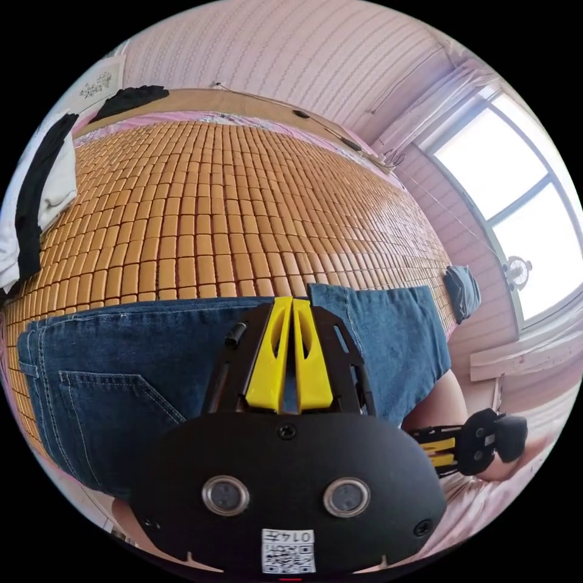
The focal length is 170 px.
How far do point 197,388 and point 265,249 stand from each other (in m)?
0.243

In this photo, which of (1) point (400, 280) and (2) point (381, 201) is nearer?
(1) point (400, 280)

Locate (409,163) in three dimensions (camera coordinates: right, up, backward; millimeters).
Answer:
(1494, 1717, -1480)

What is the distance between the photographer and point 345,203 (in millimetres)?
508

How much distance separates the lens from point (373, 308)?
34.1 centimetres

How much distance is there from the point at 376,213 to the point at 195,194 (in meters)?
0.638

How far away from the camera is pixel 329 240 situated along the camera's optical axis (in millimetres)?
397

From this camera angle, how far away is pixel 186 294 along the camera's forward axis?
20.9 centimetres

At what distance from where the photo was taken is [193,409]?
14.9cm

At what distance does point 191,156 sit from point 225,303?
1.361 ft

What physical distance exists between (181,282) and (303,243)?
24.6 centimetres

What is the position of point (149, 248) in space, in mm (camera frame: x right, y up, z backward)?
(-224, 74, -203)

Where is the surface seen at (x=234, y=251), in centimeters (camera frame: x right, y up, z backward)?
(-9.8, 7.4, -26.8)

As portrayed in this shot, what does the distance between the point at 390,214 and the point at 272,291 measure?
741 millimetres

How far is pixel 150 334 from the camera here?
0.492ft

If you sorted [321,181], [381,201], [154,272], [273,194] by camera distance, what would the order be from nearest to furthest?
[154,272], [273,194], [321,181], [381,201]

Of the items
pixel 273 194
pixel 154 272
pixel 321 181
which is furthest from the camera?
pixel 321 181

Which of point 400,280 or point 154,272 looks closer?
point 154,272

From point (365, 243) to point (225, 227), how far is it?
14.97 inches

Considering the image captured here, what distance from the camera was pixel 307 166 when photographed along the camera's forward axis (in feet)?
1.648

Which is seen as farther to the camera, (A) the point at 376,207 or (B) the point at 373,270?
(A) the point at 376,207

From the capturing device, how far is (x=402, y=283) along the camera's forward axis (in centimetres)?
47.0

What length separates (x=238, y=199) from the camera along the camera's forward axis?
1.052ft
